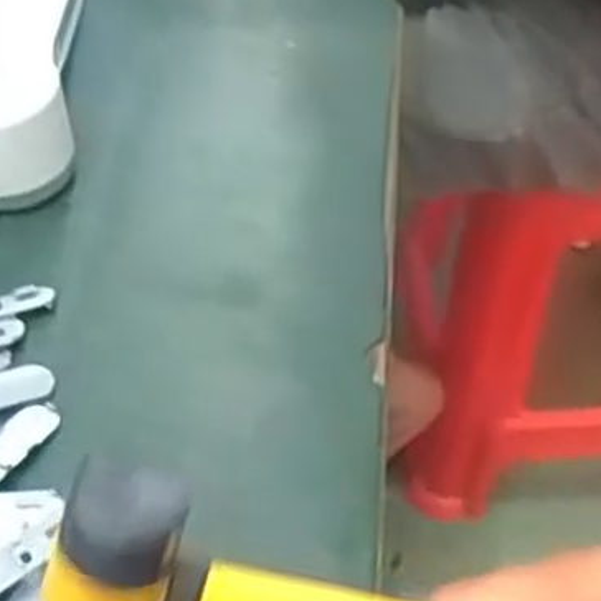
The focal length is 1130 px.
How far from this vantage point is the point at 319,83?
0.57 m

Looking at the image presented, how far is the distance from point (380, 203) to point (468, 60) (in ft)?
1.10

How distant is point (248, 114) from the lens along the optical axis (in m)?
0.55

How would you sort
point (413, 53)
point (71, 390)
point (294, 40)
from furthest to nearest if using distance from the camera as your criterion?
1. point (413, 53)
2. point (294, 40)
3. point (71, 390)

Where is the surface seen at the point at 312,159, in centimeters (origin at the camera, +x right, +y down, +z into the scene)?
(0.6, -6.7, 53.2)

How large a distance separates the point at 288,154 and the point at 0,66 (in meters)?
0.13

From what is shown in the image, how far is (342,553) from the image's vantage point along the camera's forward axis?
0.39m

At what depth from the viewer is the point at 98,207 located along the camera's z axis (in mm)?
514

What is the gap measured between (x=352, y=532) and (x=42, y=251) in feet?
0.63

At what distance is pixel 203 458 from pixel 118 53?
24.2 cm

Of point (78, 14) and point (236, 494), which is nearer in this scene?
point (236, 494)

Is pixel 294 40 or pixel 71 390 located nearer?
pixel 71 390

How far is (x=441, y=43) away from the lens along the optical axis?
31.91 inches

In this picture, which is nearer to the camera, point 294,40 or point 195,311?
point 195,311

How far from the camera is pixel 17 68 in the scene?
19.61 inches

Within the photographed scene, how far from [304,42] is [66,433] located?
0.26 m

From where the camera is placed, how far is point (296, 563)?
1.288ft

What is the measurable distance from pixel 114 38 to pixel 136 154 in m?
0.08

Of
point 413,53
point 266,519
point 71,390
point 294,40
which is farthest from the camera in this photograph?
point 413,53

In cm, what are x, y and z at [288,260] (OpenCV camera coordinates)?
(-0.5, -1.8, 49.2)

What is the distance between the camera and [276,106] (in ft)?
1.83

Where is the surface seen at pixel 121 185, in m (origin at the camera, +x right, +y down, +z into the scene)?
(-0.082, -0.053, 0.522)

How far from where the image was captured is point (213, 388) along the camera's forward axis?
0.44 metres
